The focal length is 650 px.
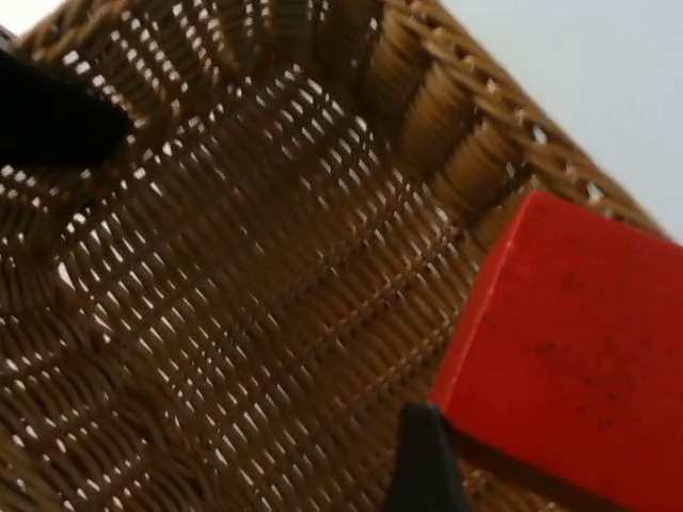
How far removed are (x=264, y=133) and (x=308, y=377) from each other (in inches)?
5.02

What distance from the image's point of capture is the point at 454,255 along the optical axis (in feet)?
1.059

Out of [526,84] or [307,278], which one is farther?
[526,84]

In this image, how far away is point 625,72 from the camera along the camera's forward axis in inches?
15.99

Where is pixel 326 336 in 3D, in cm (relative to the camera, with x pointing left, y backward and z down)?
(0.7, -31.5, 3.0)

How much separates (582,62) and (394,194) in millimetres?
170

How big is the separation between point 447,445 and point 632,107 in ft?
1.189

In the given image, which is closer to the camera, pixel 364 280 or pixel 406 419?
pixel 406 419

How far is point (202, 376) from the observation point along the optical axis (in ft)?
1.010

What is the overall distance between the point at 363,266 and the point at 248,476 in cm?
11.3

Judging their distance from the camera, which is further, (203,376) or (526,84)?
(526,84)

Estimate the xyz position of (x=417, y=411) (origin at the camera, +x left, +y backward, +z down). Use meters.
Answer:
(-0.013, -0.112, 0.023)

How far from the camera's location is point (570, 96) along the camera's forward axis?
1.311 feet

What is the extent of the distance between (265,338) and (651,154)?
253 millimetres

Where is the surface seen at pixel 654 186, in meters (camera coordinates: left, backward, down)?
(-0.182, -0.380, -0.051)

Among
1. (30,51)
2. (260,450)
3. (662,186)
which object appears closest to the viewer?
(30,51)

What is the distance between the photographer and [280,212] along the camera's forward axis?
33.1 centimetres

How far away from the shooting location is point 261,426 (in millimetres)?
303

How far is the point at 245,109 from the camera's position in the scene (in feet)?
1.106

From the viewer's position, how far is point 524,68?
15.98 inches

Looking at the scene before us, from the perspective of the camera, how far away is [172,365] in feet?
1.012

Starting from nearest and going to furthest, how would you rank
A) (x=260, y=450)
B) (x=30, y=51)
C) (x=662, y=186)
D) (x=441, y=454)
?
1. (x=441, y=454)
2. (x=30, y=51)
3. (x=260, y=450)
4. (x=662, y=186)

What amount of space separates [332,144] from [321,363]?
0.114 m
